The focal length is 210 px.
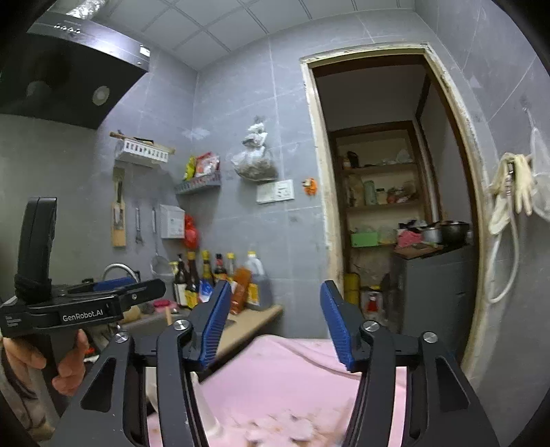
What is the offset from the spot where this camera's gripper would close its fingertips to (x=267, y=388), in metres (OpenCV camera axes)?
(-0.013, 0.289, 0.217)

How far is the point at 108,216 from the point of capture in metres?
0.699

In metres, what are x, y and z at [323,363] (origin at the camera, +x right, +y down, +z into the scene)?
(0.114, 0.301, 0.397)

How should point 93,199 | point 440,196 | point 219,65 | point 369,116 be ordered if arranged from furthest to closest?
1. point 369,116
2. point 440,196
3. point 219,65
4. point 93,199

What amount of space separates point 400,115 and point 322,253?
72.67 inches

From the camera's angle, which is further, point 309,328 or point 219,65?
point 219,65

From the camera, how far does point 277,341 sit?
53.0cm

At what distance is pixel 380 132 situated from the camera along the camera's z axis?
1826mm

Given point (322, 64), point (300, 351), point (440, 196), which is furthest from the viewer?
point (440, 196)

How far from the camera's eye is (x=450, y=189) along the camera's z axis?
112.6 centimetres

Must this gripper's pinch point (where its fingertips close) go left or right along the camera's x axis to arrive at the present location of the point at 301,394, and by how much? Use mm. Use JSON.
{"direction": "right", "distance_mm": 54}

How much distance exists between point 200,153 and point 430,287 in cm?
152.9

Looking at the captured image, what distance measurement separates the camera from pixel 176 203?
3.495ft

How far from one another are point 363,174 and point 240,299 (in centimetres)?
176.8

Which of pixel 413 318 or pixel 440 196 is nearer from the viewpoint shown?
pixel 413 318

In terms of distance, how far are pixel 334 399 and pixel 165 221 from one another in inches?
38.37

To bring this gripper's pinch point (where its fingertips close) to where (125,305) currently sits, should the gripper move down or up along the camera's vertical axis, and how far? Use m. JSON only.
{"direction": "down", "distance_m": 0.023}

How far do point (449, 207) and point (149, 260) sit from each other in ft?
6.548

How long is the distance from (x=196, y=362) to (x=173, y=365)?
0.011 m

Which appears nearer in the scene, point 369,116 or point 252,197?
point 252,197

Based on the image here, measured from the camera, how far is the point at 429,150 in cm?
142.7

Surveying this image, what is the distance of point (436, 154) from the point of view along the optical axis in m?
1.276

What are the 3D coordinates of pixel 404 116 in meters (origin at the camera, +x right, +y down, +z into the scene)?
(1.331, -1.145, 1.610)

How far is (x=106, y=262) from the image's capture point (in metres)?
0.673

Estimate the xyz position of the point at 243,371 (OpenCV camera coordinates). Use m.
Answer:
(-0.068, 0.330, 0.411)

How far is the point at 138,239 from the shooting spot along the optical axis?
2.735 ft

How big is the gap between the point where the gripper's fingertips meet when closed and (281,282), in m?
0.804
